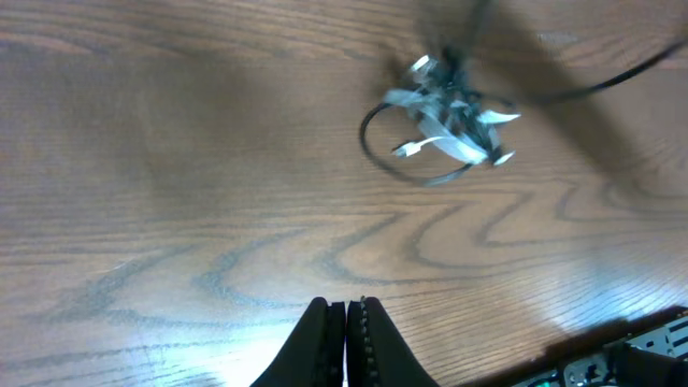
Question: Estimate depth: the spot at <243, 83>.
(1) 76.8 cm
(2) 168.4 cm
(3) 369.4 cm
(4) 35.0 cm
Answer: 4

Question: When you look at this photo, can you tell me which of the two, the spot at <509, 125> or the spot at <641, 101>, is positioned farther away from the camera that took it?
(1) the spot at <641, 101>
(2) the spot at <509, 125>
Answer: 1

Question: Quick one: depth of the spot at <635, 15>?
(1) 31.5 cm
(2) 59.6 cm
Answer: 2

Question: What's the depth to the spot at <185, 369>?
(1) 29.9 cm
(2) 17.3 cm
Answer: 1

